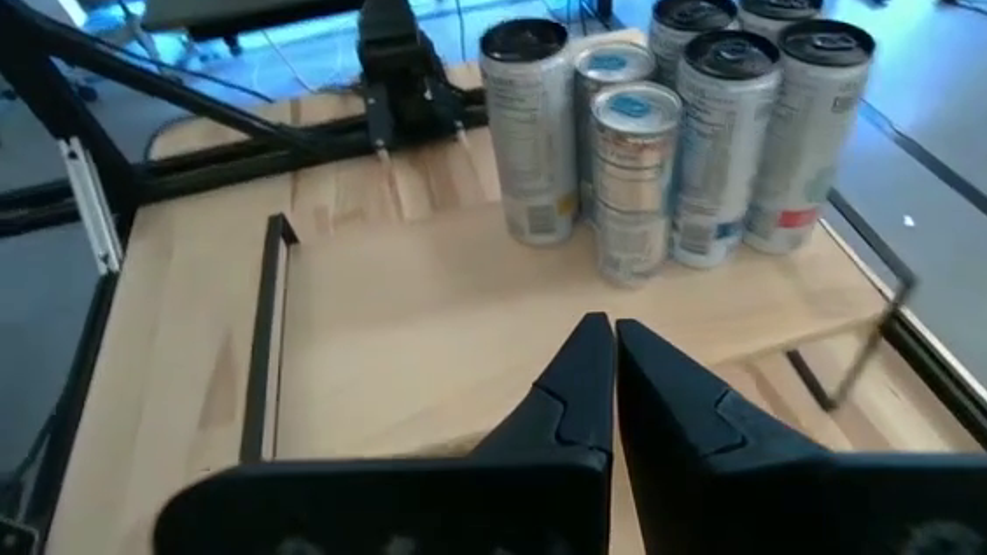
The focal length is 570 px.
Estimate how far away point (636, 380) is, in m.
0.082
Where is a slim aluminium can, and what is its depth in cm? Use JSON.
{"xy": [613, 63], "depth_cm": 35.6}
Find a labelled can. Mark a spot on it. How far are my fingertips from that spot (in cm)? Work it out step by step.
Where the fingertips would meet: pixel (626, 337), depth ≈ 10.9 cm
Labelled can: pixel (826, 46), depth ≈ 32.0 cm
Forward = object depth - fingertip depth = 32.0 - 10.9 = 21.1 cm
Right of the fingertips ≈ 13.4 cm
Down from the fingertips ≈ -12.8 cm
Total distance = sqrt(forward^2 + right^2 + down^2) = sqrt(21.1^2 + 13.4^2 + (-12.8)^2) = 28.1 cm
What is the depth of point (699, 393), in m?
0.073
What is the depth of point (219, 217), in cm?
69.0
